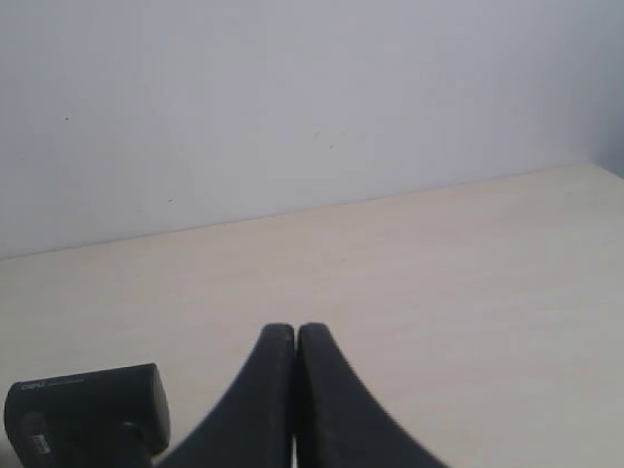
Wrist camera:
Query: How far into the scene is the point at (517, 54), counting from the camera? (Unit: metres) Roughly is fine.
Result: Roughly 0.65 metres.
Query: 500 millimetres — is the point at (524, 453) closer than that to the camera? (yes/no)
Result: yes
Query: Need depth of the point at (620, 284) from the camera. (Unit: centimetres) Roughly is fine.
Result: Somewhere near 51 centimetres.
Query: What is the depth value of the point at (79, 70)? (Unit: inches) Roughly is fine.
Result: 23 inches, roughly.
